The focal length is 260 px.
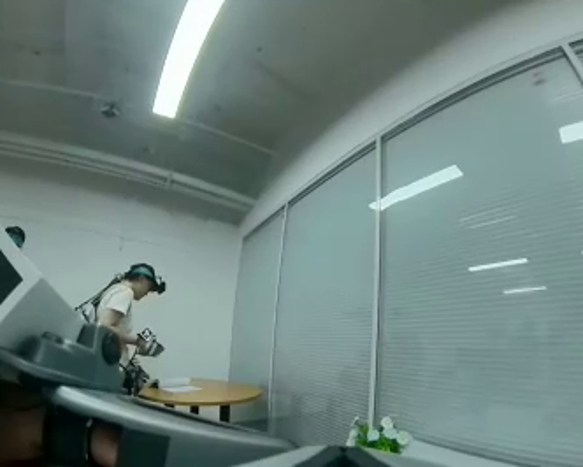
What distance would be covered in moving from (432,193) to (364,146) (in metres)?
0.719

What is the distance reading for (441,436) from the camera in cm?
70.1

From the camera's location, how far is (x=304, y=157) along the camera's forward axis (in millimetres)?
2566

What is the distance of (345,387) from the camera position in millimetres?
1225

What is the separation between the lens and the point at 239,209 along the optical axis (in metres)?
3.424

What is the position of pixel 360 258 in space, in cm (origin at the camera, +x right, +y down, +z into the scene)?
(38.5, 13.3, 146.0)

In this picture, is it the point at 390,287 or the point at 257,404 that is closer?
the point at 390,287

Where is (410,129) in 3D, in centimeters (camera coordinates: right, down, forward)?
(65.3, -63.9, 147.7)

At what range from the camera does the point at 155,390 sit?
1.567m

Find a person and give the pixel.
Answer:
[122,318]

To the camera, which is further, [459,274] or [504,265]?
[459,274]

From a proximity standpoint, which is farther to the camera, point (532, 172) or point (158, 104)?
point (158, 104)

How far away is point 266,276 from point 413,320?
1.706 meters

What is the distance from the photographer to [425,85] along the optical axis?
147.4 centimetres

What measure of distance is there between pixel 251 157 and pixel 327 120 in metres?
1.552

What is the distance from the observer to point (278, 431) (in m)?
1.640

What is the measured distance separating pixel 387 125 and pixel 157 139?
2.907 metres

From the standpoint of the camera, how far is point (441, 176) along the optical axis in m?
1.172
